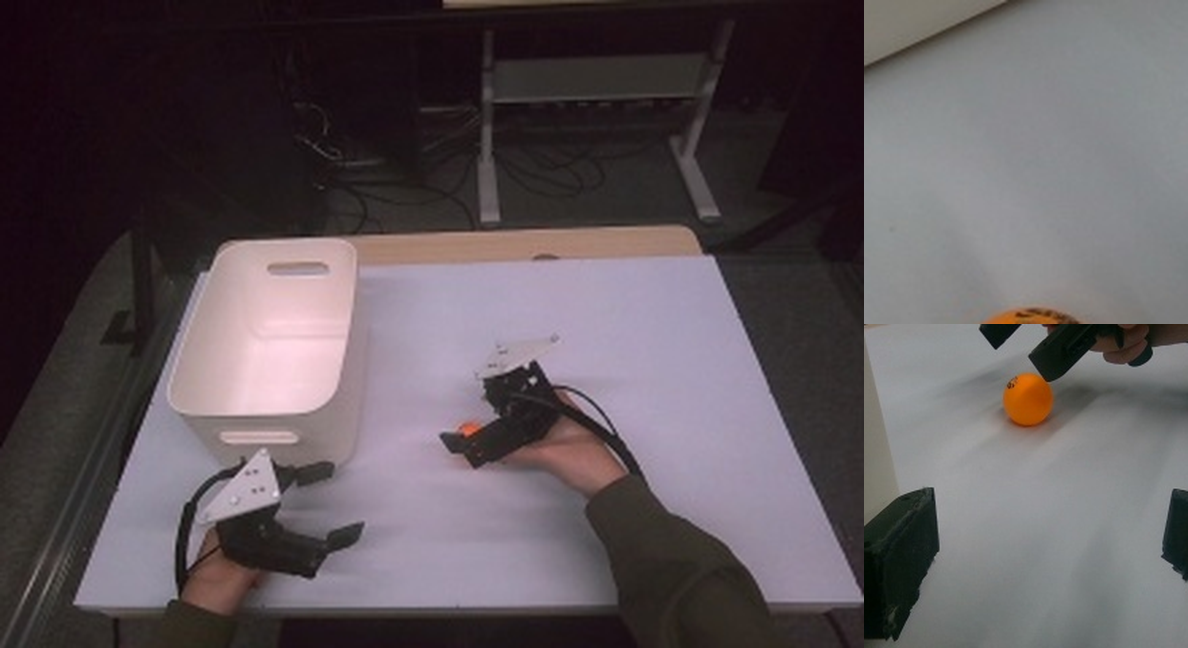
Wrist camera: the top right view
The distance from the surface at 988,210 to the surface at 1072,47 is 8.2 cm.
The estimated depth of the surface at 1130,119 from the camera is 18.4 cm.
From where the picture was taken, the surface at 958,297 is about 14.8 cm away.
